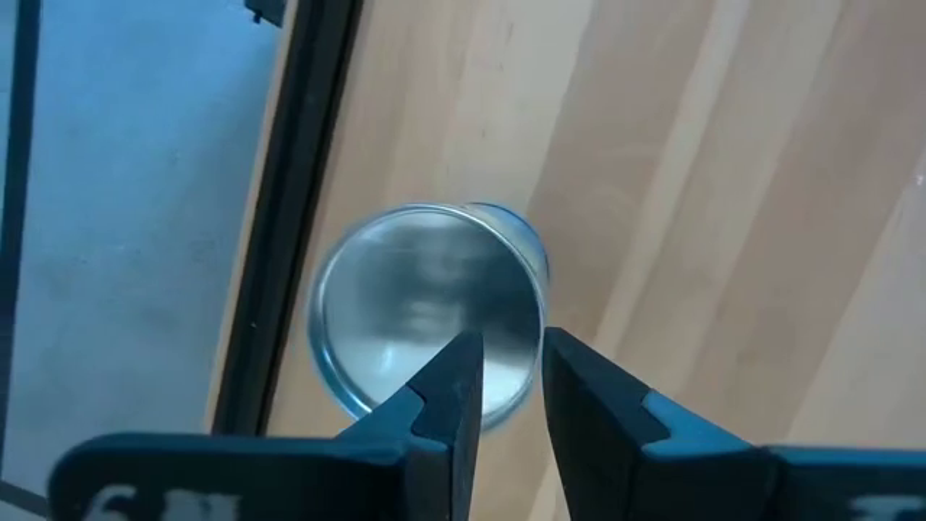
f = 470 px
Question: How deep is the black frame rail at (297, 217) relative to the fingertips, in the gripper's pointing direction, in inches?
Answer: 4.7 in

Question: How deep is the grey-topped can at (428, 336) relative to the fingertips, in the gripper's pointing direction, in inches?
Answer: 1.0 in

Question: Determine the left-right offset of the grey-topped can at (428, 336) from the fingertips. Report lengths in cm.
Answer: 2.1 cm left

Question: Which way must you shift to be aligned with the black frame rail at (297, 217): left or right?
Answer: left

